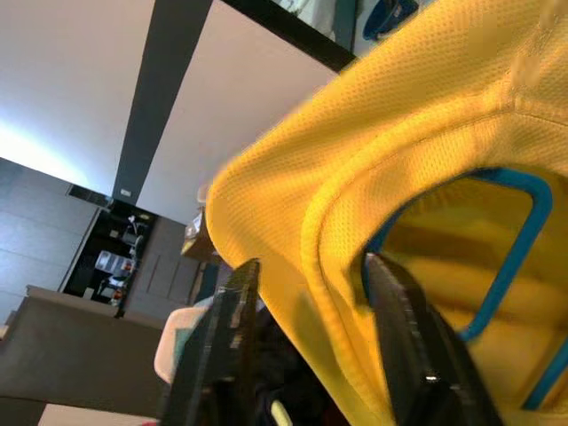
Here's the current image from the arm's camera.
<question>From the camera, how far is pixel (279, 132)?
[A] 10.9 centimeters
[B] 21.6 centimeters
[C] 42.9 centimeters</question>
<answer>A</answer>
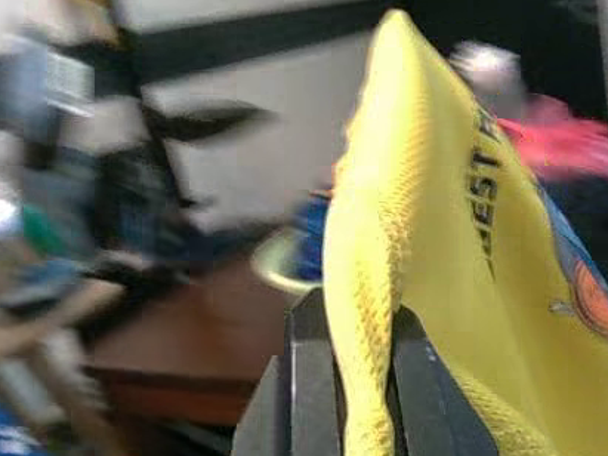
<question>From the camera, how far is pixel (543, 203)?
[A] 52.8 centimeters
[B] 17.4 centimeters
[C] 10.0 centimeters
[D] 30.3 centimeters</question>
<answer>B</answer>
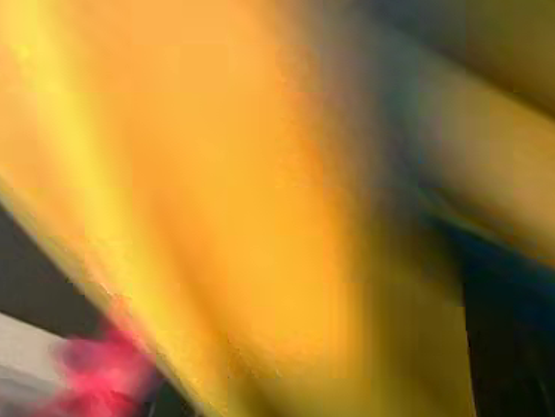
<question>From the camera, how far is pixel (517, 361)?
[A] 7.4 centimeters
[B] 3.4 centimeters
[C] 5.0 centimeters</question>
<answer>A</answer>
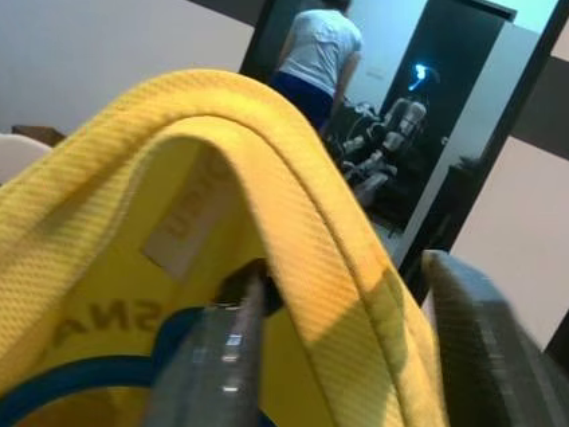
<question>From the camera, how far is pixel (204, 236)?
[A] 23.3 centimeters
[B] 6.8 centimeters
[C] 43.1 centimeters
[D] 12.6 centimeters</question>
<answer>D</answer>
